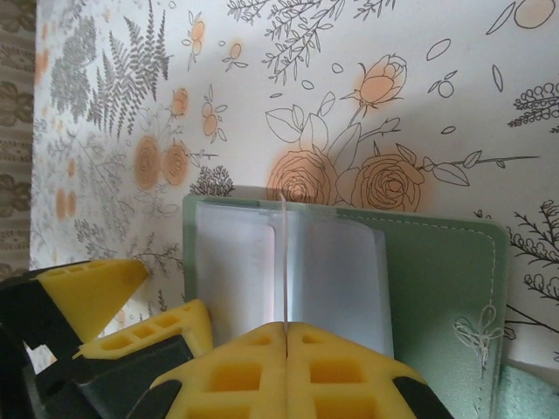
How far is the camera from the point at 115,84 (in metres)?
0.288

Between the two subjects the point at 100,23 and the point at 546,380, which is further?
the point at 100,23

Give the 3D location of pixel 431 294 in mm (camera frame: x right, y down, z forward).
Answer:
(49, 28, 111)

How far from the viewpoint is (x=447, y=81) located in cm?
11.0

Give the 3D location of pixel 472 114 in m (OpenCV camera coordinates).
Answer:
(0.059, -0.029, 0.105)

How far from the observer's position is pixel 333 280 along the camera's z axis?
118 millimetres

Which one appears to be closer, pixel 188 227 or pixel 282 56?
pixel 282 56

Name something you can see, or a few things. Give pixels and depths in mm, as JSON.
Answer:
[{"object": "floral tabletop", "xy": [437, 105], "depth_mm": 112}]

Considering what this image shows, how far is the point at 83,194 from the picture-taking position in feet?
1.120

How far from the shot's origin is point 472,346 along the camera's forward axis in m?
0.104

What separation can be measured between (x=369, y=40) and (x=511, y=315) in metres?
0.105

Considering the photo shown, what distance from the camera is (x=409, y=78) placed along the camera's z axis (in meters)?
0.118

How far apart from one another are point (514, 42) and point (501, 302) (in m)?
0.076

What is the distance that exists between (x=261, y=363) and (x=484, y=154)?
3.46 inches

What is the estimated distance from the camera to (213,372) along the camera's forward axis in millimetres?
69

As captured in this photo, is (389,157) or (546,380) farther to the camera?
(389,157)

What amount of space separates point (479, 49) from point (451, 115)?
2.1 centimetres

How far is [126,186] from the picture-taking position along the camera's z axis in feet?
0.895
